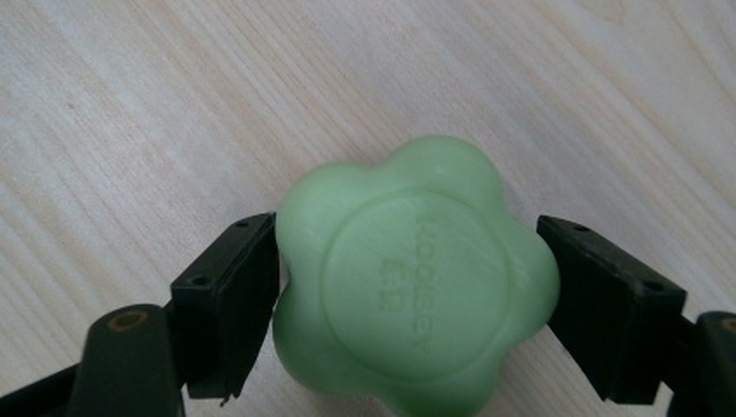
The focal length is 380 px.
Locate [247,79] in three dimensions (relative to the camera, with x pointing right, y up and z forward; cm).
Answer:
(-3.5, 3.8, 11.0)

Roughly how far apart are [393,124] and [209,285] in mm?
72

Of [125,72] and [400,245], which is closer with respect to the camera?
[400,245]

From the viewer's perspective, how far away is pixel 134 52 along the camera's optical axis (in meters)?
0.109

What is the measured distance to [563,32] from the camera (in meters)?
0.114

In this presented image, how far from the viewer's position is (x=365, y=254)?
2.56 inches

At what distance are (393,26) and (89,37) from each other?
88 millimetres

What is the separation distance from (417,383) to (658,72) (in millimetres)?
119

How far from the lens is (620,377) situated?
0.066m

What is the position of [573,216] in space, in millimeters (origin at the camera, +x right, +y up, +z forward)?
(63, -3, 115)

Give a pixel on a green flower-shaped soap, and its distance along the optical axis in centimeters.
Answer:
[417,278], 6.5 centimeters

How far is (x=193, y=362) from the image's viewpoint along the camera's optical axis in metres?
0.063

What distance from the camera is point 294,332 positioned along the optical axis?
0.228ft

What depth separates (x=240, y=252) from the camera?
0.234 feet

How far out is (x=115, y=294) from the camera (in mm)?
109

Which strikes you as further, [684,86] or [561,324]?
[684,86]

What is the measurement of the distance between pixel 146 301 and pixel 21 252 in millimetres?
38
